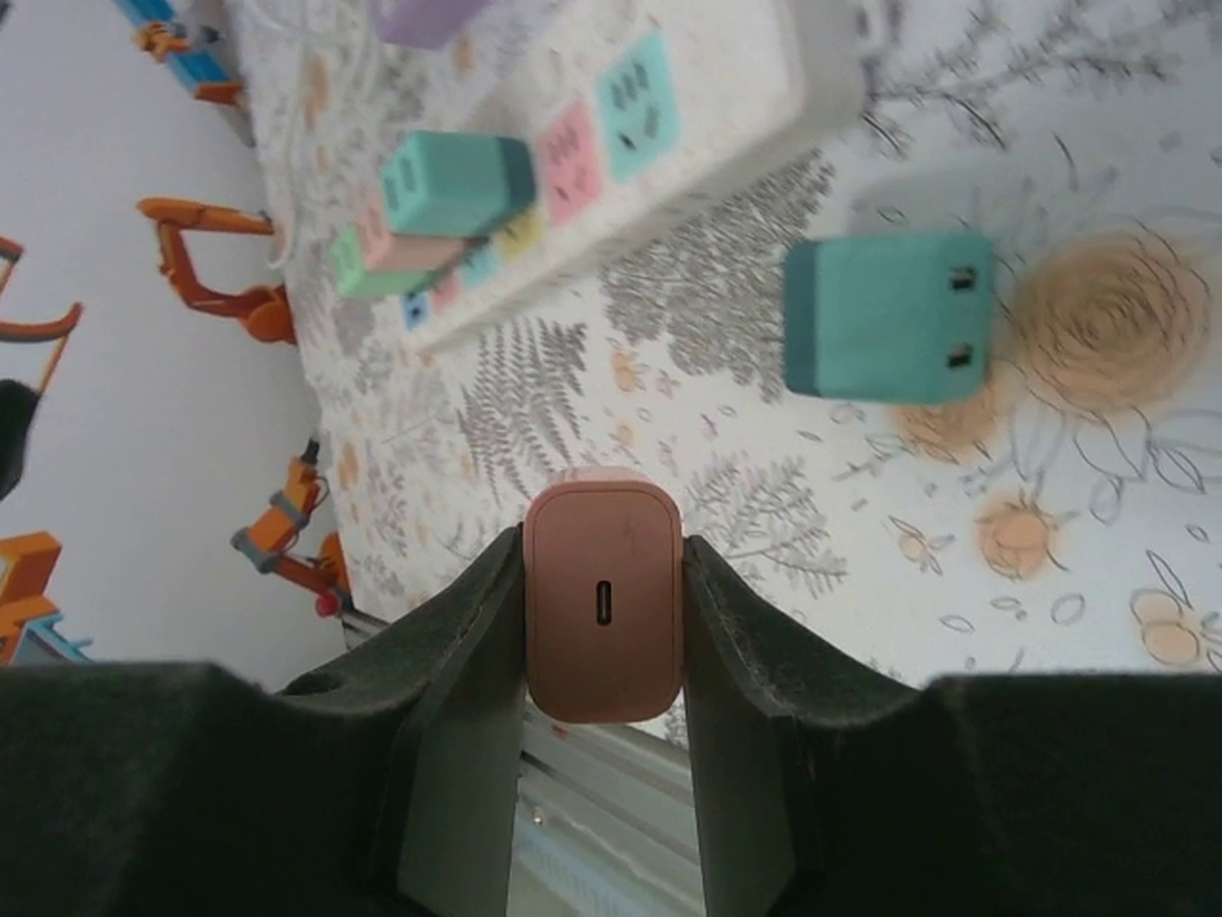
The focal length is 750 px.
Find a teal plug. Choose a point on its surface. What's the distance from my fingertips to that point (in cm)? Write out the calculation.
Where the fingertips would meet: pixel (606, 552), depth: about 14.9 cm
Teal plug: pixel (888, 314), depth: about 17.5 cm
Ahead = object depth - fingertip depth = 17.5 - 14.9 = 2.6 cm
Right of the fingertips: about 6.6 cm
Down from the fingertips: about -5.2 cm
Total distance = sqrt(ahead^2 + right^2 + down^2) = sqrt(2.6^2 + 6.6^2 + (-5.2)^2) = 8.8 cm
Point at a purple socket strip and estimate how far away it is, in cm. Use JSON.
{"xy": [417, 33], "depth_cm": 36.8}
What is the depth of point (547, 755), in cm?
44.6
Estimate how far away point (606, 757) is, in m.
0.386
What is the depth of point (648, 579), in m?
0.129
